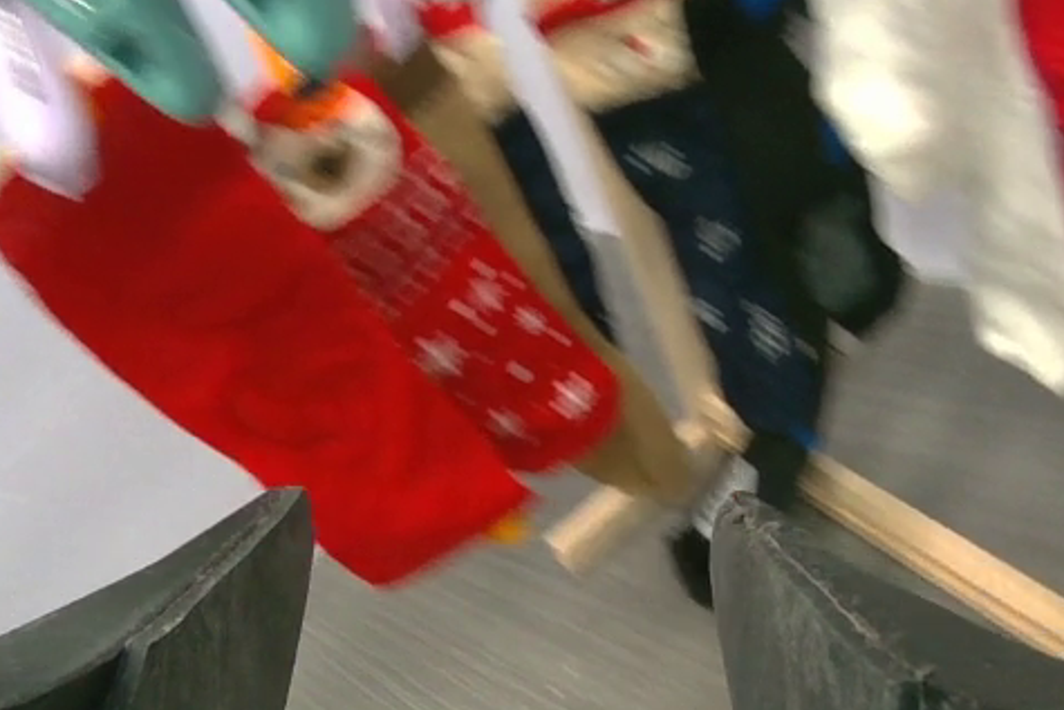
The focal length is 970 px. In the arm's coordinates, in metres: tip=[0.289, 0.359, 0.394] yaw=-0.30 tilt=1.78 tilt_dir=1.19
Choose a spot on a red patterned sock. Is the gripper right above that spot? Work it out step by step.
Red patterned sock: at (196, 287)
Going straight down, the gripper lands: below the picture
Error right in the picture ≈ -0.107 m
Error up in the picture ≈ 0.145 m
Picture right, in the arm's axes = (cos(yaw), sin(yaw)) = (cos(-0.30), sin(-0.30)) = (0.955, -0.296)
Picture up, in the arm's axes = (-sin(yaw), cos(yaw)) = (0.296, 0.955)
Move = error right × picture right + error up × picture up = -0.107 × (0.955, -0.296) + 0.145 × (0.296, 0.955) = (-0.059, 0.170) m
Goal = tip + move = (0.289, 0.359) + (-0.059, 0.170) = (0.230, 0.529) m
Length of the move = √((-0.059)² + 0.170²) = 0.180 m
Lined up (within 0.02 m)? 0.180 ≥ 0.02, so no
